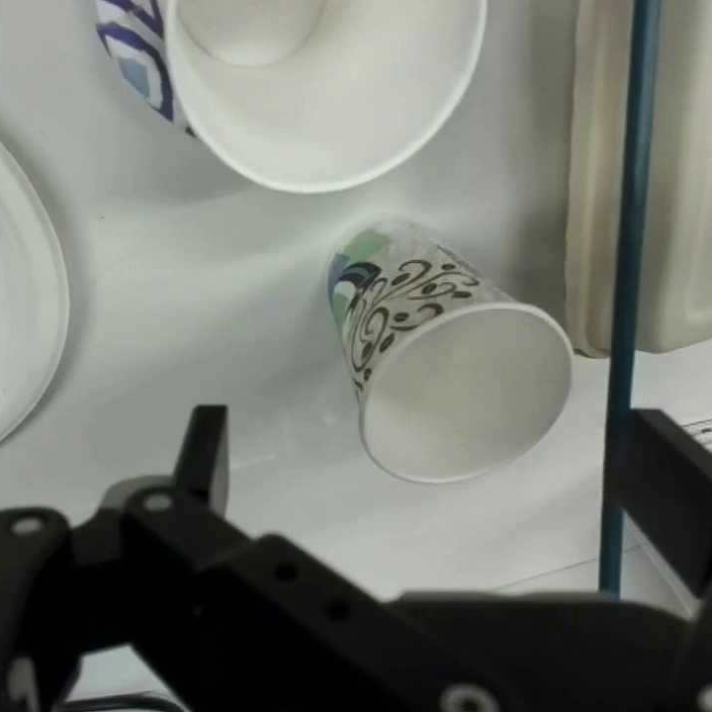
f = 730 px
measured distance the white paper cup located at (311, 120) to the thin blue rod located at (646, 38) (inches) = 4.7
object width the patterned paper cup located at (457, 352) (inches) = 3.1
